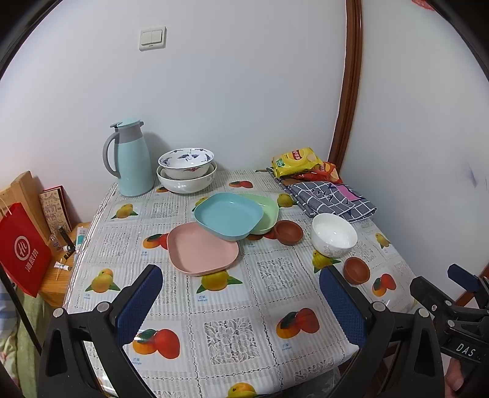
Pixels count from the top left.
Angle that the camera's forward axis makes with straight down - 57 degrees
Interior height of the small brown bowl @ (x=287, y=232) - 1.8 centimetres
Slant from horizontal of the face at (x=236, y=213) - 7 degrees
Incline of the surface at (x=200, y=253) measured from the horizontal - 3 degrees
